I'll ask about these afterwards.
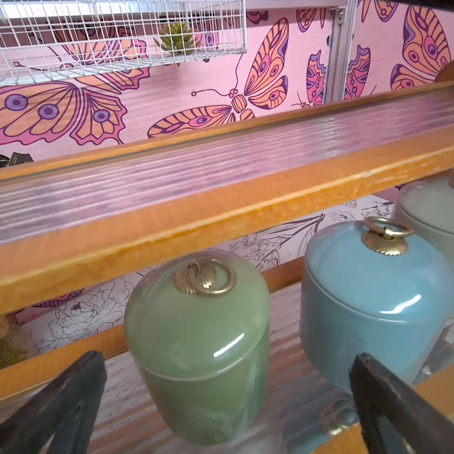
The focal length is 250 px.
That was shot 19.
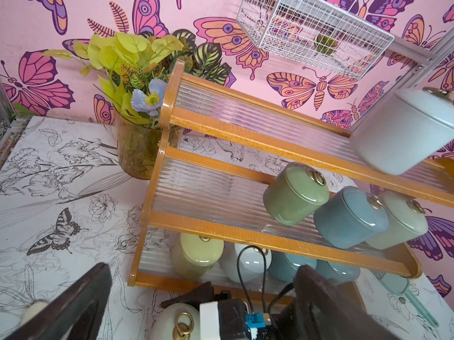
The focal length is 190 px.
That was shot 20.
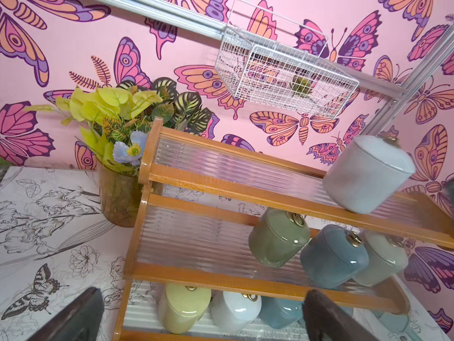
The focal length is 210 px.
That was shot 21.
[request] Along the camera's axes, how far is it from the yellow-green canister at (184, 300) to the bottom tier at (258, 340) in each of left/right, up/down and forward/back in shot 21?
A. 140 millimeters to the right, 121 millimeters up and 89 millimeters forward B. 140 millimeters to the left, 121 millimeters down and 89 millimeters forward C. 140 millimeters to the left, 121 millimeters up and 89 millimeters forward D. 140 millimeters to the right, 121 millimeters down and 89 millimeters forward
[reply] D
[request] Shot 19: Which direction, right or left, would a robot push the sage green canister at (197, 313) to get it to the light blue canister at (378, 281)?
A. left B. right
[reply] B
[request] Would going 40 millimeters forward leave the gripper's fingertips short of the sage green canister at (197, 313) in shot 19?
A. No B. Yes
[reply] A
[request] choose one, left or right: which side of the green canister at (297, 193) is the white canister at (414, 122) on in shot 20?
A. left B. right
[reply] B
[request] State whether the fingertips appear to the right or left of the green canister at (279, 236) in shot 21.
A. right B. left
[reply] B
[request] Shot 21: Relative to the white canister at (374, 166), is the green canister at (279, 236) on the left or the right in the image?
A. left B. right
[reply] A
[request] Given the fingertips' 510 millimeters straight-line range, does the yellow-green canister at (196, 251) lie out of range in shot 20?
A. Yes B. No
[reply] B
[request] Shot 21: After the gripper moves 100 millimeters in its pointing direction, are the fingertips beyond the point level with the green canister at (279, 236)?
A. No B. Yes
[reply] A
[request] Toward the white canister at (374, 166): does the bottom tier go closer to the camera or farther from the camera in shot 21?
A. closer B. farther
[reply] A
